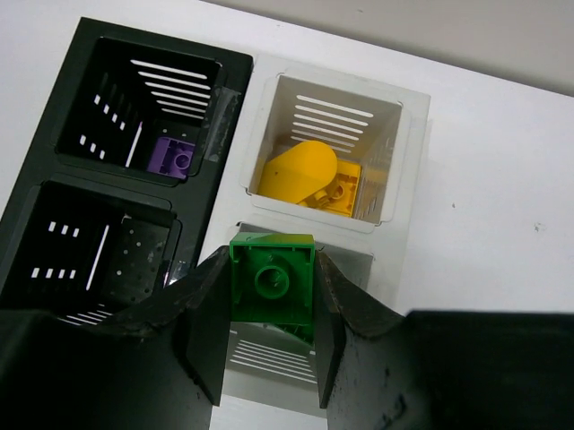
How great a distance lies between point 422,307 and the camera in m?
0.31

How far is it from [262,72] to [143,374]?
187 mm

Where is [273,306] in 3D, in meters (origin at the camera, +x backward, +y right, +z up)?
(-0.134, -0.005, -0.034)

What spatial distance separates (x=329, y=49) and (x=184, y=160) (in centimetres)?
18.9

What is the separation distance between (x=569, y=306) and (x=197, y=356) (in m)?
0.36

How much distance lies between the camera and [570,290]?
0.32 meters

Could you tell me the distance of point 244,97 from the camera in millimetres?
206

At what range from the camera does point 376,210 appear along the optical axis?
0.672ft

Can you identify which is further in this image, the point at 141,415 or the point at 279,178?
the point at 279,178

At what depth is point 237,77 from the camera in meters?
0.21

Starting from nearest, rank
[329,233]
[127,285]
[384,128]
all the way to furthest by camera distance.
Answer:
[329,233], [384,128], [127,285]

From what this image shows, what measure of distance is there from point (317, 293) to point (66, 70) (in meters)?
0.20

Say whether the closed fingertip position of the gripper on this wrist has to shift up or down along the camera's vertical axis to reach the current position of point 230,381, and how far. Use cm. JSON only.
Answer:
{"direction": "down", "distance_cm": 6.4}

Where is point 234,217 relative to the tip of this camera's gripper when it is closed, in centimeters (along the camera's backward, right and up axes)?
(-3.9, -2.2, 1.7)

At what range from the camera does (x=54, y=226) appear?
20.6 centimetres

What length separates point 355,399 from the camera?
62 millimetres

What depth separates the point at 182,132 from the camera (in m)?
0.31

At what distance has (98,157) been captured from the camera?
0.24 m

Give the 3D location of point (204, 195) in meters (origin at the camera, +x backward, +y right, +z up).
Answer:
(-0.191, -0.045, 0.012)

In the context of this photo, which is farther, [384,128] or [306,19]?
[306,19]

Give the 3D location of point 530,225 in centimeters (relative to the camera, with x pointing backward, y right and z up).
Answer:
(-32.9, 23.0, -0.7)

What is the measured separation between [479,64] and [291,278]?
341 mm

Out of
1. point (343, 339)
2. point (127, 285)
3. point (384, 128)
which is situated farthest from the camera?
point (127, 285)

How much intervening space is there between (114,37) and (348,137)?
165 mm

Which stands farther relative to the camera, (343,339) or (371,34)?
(371,34)

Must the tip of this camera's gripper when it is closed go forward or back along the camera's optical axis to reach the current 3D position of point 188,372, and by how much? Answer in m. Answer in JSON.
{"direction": "back", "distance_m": 0.069}

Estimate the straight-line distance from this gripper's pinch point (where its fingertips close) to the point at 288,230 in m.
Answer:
0.04
